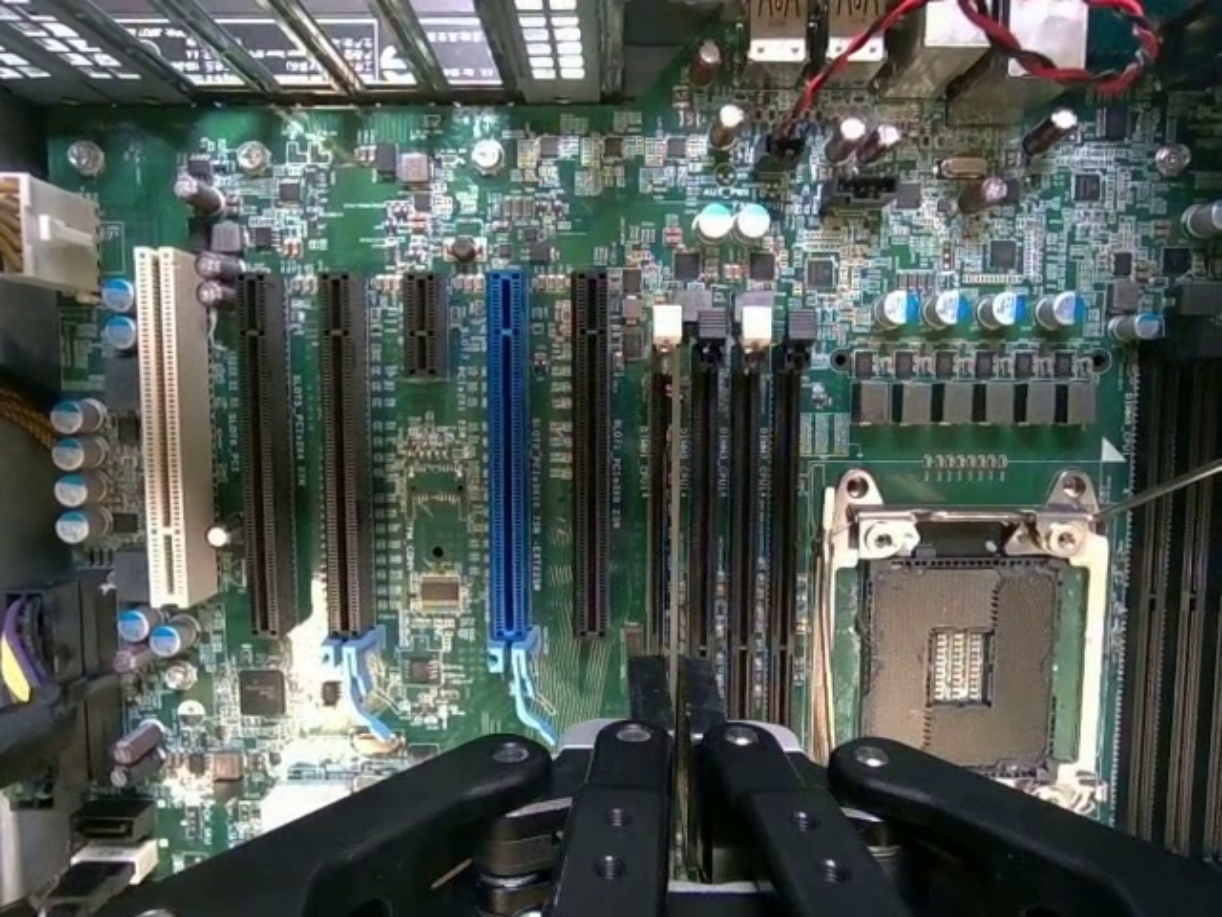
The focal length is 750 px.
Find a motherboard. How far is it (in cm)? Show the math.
Position in the image: (499, 402)
Edge pixels: (66, 470), (1134, 413)
Apparent span = √((1134 − 66)² + (470 − 413)²) = 1070 px
Physical span ≈ 26.6 cm
Distance = focal length × physical span / apparent span = 750 × 26.6 / 1070 = 18.6 cm
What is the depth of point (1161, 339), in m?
0.18
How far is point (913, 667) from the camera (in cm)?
19.3
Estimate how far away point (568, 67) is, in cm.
16.4
